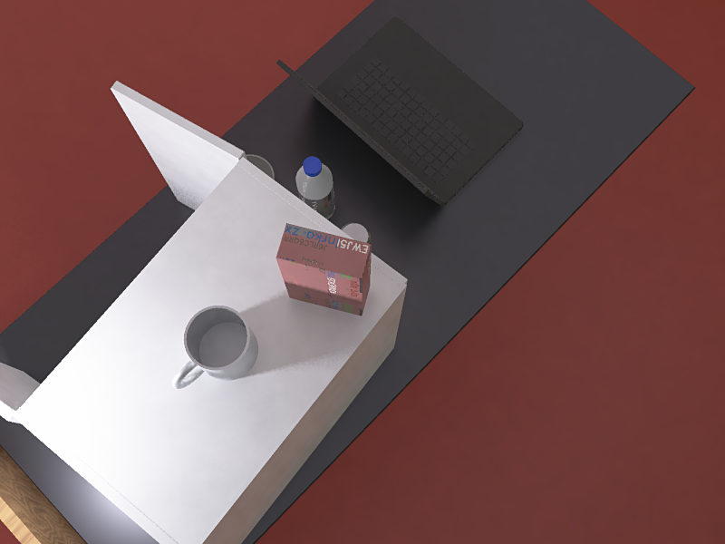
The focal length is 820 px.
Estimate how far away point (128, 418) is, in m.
0.983
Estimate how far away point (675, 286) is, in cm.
243.2
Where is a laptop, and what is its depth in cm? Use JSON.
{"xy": [416, 110], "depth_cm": 154.8}
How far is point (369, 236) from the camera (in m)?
1.354
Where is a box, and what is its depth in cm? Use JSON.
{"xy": [324, 268], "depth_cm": 85.4}
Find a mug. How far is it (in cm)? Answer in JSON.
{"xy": [217, 346], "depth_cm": 100.3}
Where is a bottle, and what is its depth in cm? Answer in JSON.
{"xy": [316, 187], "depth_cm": 135.7}
